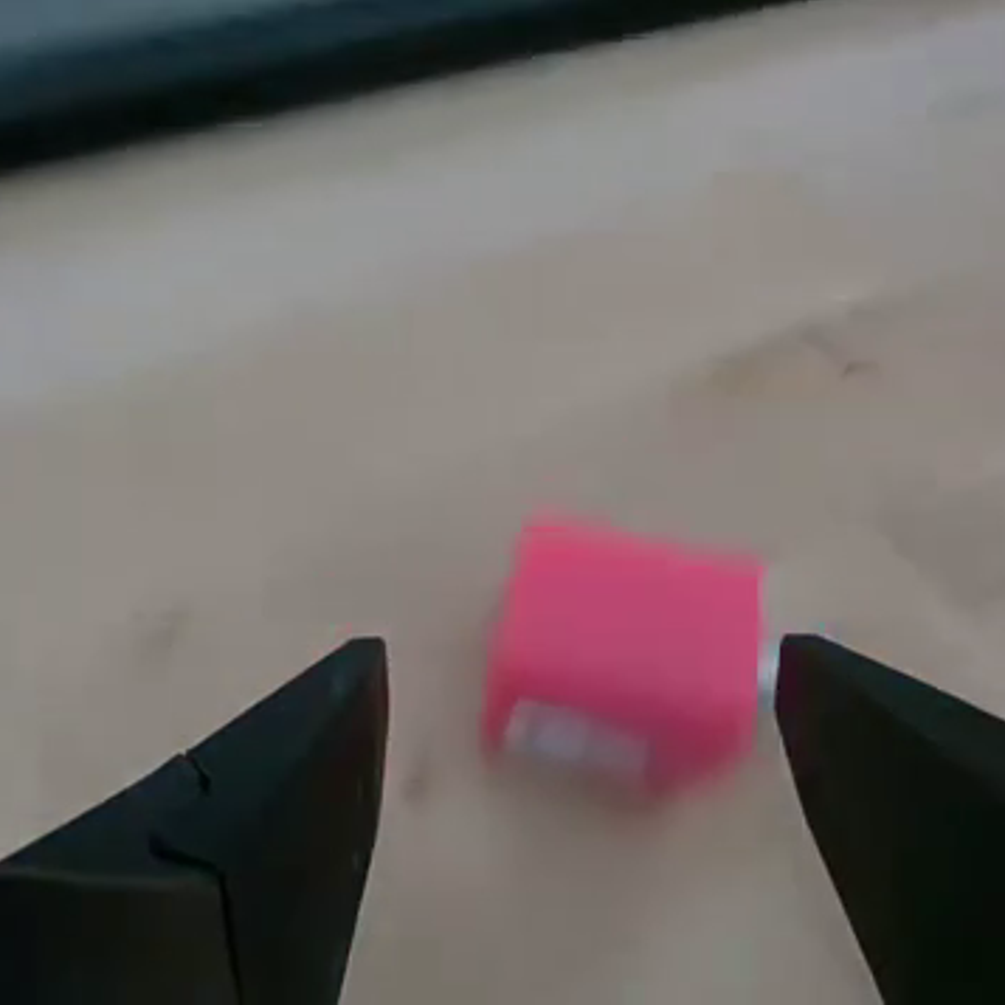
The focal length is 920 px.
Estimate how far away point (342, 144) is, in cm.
23.8
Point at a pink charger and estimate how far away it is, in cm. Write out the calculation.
Position in the image: (629, 640)
Endpoints: (495, 632), (754, 685)
Apparent size = √((754 − 495)² + (685 − 632)²) = 264 px
True size ≈ 4.0 cm
Distance from the camera = focal length × true size / apparent size = 920 × 4.0 / 264 = 13.9 cm
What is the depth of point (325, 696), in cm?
8.8
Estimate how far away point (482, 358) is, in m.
0.206
